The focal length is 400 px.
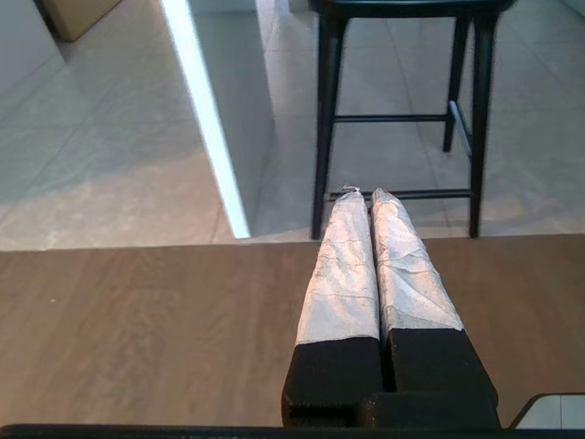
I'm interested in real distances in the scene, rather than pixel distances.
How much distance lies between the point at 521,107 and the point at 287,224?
38.91 inches

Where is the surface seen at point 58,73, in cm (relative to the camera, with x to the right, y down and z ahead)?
(-103.5, -65.2, 188.6)

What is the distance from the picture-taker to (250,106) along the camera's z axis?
108.2 cm

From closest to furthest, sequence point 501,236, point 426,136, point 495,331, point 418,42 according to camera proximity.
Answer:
point 495,331, point 501,236, point 426,136, point 418,42

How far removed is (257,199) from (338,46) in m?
0.521

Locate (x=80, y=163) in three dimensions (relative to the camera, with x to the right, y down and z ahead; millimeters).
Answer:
(-685, -183, 1366)

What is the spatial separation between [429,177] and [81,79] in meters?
1.563

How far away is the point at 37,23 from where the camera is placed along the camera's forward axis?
5.912 feet

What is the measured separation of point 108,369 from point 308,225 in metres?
0.550

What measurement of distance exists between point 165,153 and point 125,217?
11.98 inches

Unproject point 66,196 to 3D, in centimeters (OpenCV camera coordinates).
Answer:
(-66.4, -6.7, 124.6)

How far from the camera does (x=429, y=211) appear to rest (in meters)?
1.046

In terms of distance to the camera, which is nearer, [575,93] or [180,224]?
[180,224]

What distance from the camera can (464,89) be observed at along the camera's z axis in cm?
150.2

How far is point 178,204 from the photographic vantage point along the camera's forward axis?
116.8 cm

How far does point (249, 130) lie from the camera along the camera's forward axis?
3.477 ft

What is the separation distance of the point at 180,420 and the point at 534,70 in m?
1.754

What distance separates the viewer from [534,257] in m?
0.906

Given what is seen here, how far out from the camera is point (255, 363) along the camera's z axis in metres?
0.807

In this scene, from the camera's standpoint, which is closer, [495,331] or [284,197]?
[495,331]

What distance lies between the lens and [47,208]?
1217 mm

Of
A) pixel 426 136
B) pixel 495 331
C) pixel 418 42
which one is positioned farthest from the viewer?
pixel 418 42

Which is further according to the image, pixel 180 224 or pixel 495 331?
pixel 180 224
